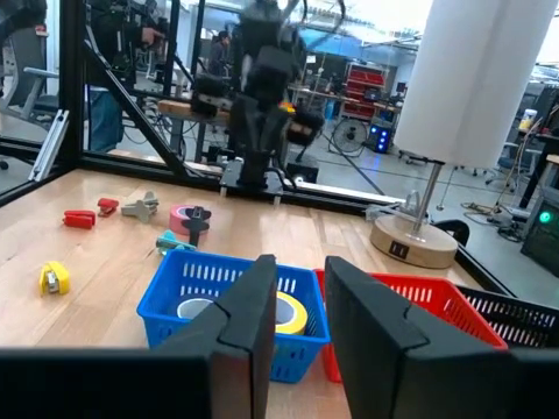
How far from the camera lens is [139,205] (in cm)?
55.8

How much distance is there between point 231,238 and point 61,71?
0.441 metres

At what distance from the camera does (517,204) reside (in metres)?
4.213

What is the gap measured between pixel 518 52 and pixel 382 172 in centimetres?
351.8

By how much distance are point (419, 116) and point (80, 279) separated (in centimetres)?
49.6

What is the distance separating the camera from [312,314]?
13.60 inches

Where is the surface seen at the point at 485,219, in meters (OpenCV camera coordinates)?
(2.131, 0.103, 3.983)

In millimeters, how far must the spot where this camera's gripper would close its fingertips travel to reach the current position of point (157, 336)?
217

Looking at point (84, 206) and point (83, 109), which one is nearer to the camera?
point (84, 206)

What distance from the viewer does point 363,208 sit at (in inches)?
30.94

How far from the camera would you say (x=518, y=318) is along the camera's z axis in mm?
432

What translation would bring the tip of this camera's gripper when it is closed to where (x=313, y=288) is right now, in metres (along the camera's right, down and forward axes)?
(0.026, 0.057, 0.258)

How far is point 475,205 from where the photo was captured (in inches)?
162.38

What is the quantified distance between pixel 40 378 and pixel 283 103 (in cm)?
53.1

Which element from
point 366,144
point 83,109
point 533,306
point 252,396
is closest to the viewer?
point 252,396

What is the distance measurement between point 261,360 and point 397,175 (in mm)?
4074

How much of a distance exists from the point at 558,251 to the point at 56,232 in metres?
3.710

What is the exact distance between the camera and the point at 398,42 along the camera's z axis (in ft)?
13.395

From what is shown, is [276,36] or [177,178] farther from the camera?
[177,178]

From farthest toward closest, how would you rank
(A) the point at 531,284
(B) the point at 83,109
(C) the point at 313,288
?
(A) the point at 531,284
(B) the point at 83,109
(C) the point at 313,288

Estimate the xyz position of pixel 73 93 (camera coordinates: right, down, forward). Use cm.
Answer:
(-37.7, -21.2, 67.6)

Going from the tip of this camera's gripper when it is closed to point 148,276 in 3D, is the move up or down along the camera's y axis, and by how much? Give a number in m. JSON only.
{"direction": "down", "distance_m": 0.058}

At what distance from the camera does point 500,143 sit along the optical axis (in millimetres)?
550

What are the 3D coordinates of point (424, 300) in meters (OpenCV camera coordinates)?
(0.157, 0.099, 0.414)

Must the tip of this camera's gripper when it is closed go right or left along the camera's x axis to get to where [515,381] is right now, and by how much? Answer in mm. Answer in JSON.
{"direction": "right", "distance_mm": 16}

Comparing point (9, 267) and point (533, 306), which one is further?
point (533, 306)

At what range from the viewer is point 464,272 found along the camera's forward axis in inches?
23.82
